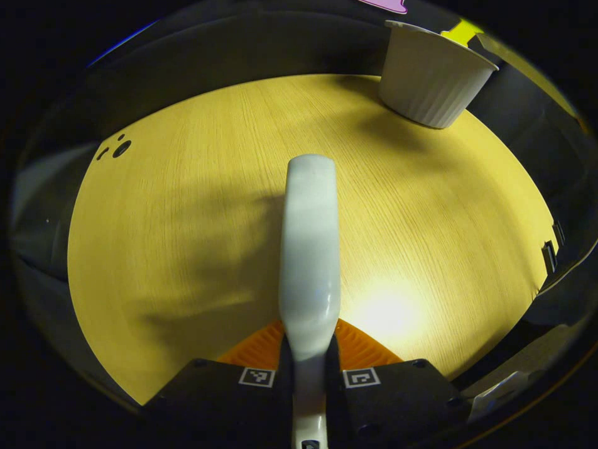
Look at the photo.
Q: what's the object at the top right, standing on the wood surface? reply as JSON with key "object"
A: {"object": "ribbed white container"}
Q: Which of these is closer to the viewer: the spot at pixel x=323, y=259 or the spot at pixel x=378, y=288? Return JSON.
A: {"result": "spot at pixel x=323, y=259"}
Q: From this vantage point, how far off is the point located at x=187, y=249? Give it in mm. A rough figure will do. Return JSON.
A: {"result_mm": 204}
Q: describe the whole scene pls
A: A wide-angle wrist view looks down on a light wood-grain surface with dark surroundings. A long, smooth whitish object sits between the gripper's orange-and-black fingers, and a ribbed white container stands near the far edge. A bright light reflection and some soft shadows show on the surface.
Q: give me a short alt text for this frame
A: Gripper view over a wood-grain tabletop
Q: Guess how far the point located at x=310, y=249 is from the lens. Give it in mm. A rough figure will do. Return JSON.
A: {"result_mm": 113}
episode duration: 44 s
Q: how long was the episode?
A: 44 s
